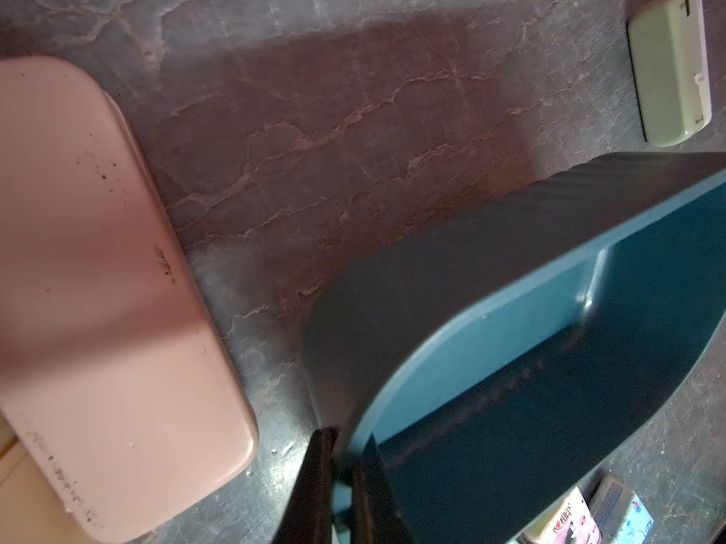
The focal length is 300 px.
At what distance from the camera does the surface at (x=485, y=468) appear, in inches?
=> 7.3 in
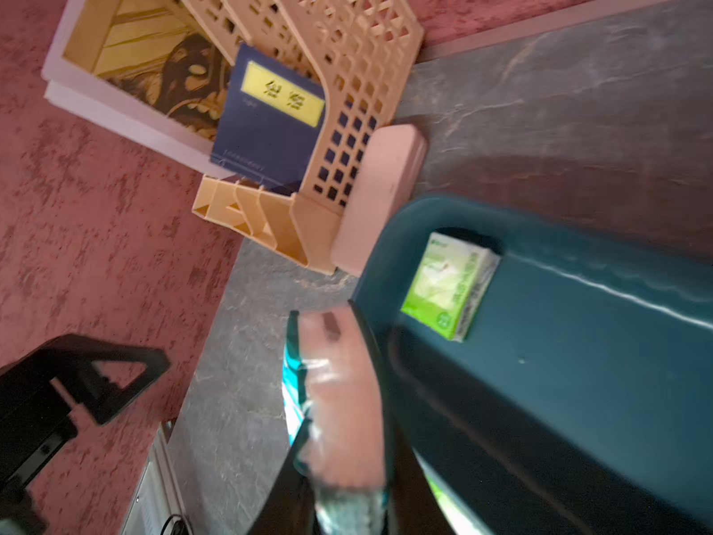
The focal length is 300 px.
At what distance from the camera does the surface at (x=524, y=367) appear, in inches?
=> 8.8 in
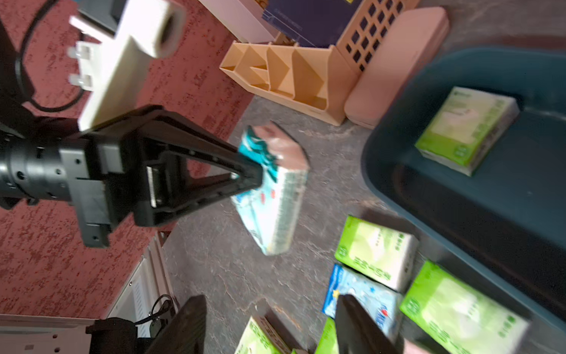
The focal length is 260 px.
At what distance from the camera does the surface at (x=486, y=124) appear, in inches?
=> 9.8 in
